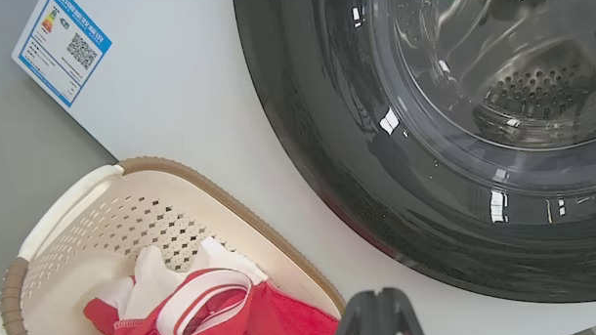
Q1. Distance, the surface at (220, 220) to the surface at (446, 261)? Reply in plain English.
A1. The direct distance between the surface at (220, 220) and the surface at (446, 261) works out to 21.7 cm.

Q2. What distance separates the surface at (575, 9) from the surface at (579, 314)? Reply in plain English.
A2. The surface at (575, 9) and the surface at (579, 314) are 29.0 cm apart.

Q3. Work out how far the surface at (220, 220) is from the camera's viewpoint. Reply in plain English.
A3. The estimated depth of the surface at (220, 220) from the camera is 47.6 cm.

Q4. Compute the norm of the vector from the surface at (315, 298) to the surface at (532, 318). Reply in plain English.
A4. As the crow flies, the surface at (315, 298) to the surface at (532, 318) is 22.5 cm.

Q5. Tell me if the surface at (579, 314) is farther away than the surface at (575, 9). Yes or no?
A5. Yes.

